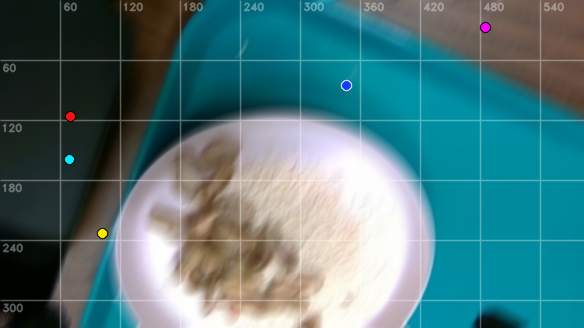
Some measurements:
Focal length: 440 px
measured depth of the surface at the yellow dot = 10 inches.
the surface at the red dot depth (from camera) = 9 inches.
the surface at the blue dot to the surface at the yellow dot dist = 7 inches.
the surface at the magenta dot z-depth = 10 inches.
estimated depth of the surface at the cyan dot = 9 inches.
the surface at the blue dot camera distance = 10 inches.
